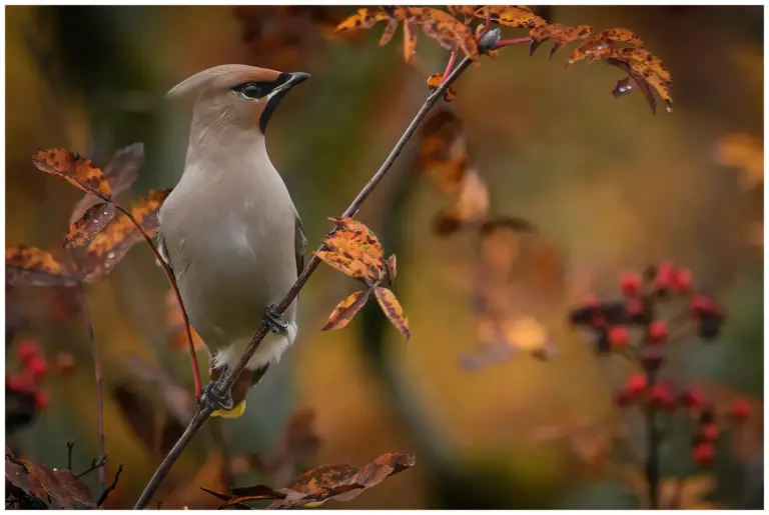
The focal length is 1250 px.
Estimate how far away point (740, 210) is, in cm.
64.8
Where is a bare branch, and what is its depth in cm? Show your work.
Position in the image: (298, 285)
Endpoints: (138, 509), (467, 57)
Apparent size = √((467 - 138)² + (509 - 57)²) = 559 px
Actual size ≈ 24.5 cm
Distance = focal length · actual size / apparent size = 1250 · 24.5 / 559 = 54.8 cm
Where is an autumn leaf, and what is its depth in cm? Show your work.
Position in the image: (325, 483)
Endpoints: (219, 507), (414, 463)
Apparent size = √((414 - 219)² + (507 - 463)²) = 200 px
Actual size ≈ 8.7 cm
Distance = focal length · actual size / apparent size = 1250 · 8.7 / 200 = 54.4 cm
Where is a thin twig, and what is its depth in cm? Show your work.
Position in the image: (99, 386)
Endpoints: (81, 282), (103, 490)
Apparent size = √((103 - 81)² + (490 - 282)²) = 209 px
Actual size ≈ 10.4 cm
Distance = focal length · actual size / apparent size = 1250 · 10.4 / 209 = 62.2 cm
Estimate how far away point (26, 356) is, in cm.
63.9
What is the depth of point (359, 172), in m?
0.65
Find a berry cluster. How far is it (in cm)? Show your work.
Position in the image: (652, 349)
Endpoints: (624, 275), (708, 465)
Apparent size = √((708 - 624)² + (465 - 275)²) = 208 px
Actual size ≈ 10.7 cm
Distance = focal length · actual size / apparent size = 1250 · 10.7 / 208 = 64.3 cm
